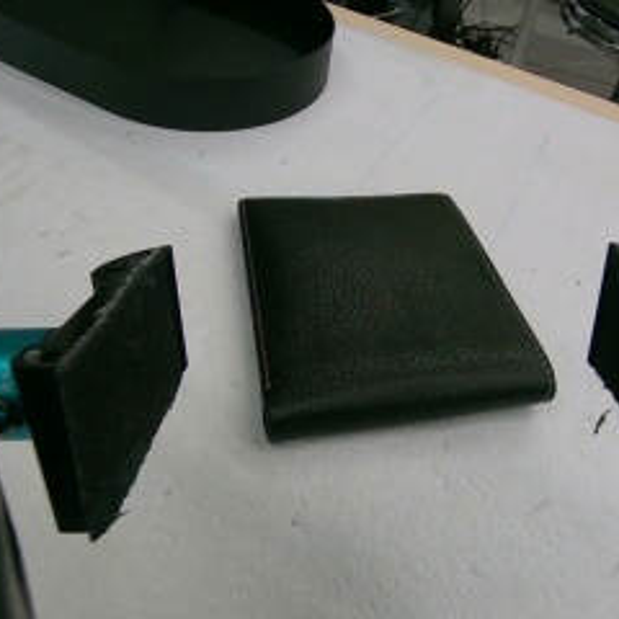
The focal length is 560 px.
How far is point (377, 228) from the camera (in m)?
0.231
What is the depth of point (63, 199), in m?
0.237
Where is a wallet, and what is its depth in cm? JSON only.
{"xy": [390, 310], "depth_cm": 20.0}
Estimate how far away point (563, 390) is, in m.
0.203
